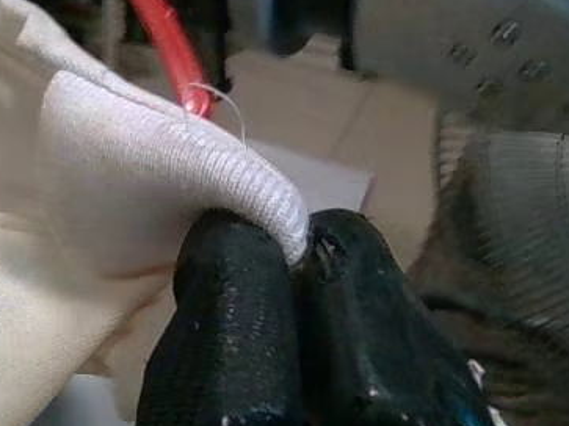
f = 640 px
**Question:** I need to know which of pixel 168,122 and pixel 540,86 is farther from the camera.
(A) pixel 168,122 (B) pixel 540,86
**Answer:** (B)

**Question:** Quick sanity check: pixel 452,110 more than 100 mm out from the camera?
(A) No (B) Yes
**Answer:** (B)

**Question:** Check whether the distance from the camera to pixel 88,267 exceeds 70 mm.
(A) Yes (B) No
**Answer:** (A)

**Question:** Tell me the distance from the camera to pixel 74,163.
(A) 30 mm (B) 51 mm (C) 88 mm
**Answer:** (C)

**Question:** Give the 3D distance separating pixel 88,267 and pixel 74,163.
(A) 24 mm (B) 45 mm
**Answer:** (A)

**Question:** the depth at pixel 209,337?
(A) 14 mm (B) 29 mm (C) 137 mm (D) 63 mm
**Answer:** (D)

**Question:** Pixel 452,110 and pixel 540,86: distance?
(A) 24 mm (B) 36 mm
**Answer:** (A)

**Question:** depth of pixel 82,199
(A) 184 mm (B) 22 mm (C) 45 mm (D) 91 mm
**Answer:** (D)

